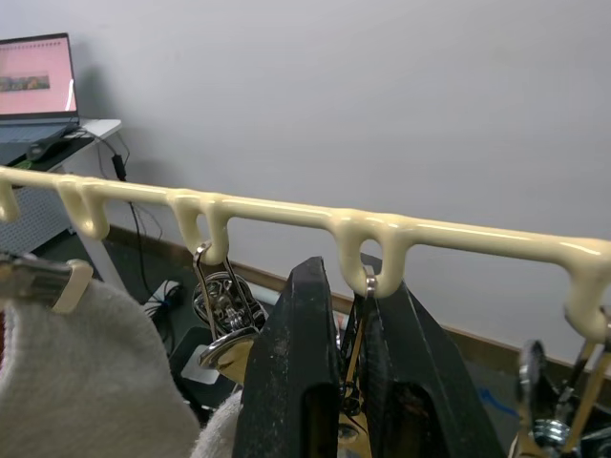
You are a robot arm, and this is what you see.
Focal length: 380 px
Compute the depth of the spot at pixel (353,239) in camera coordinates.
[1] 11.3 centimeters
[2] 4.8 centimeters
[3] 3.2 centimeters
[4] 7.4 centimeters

4

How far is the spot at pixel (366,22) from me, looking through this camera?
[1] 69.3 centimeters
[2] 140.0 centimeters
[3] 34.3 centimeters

1

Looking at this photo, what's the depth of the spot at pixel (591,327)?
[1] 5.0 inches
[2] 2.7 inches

2

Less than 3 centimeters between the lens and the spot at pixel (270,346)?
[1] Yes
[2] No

2

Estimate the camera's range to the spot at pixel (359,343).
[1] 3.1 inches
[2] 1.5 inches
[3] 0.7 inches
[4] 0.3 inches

1

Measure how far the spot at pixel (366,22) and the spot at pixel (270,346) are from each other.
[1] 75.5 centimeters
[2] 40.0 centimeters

1

